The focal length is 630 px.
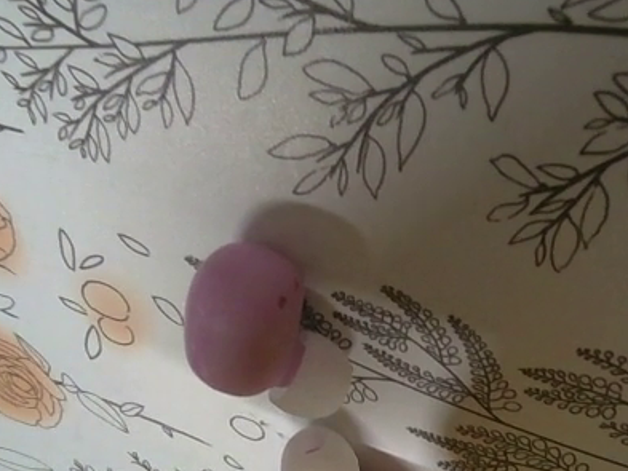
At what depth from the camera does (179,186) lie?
8.4 centimetres

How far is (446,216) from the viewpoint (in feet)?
0.239

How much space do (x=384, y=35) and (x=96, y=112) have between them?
0.040 m

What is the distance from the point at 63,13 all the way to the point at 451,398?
7.1cm

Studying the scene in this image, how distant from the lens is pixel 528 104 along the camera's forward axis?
0.207 feet

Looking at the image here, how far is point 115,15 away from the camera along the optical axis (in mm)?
74

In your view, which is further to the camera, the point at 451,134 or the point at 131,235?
the point at 131,235

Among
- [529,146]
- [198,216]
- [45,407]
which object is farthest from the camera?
[45,407]

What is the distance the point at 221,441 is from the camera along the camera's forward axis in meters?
0.112

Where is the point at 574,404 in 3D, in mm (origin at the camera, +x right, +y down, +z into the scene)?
(35, 22, 80)

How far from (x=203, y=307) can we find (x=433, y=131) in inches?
1.33

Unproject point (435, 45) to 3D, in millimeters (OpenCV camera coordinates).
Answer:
(12, -19, 63)

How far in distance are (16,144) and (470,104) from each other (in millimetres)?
64

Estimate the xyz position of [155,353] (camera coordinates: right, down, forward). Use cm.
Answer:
(-2.7, 2.0, 10.5)

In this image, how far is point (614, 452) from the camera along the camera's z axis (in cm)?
8.2

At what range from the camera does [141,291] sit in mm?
98

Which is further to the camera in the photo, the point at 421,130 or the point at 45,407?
the point at 45,407

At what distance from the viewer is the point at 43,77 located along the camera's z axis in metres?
0.083

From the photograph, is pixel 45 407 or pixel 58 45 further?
pixel 45 407

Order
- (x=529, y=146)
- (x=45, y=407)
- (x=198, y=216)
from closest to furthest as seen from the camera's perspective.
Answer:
(x=529, y=146), (x=198, y=216), (x=45, y=407)

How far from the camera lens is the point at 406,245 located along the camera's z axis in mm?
77
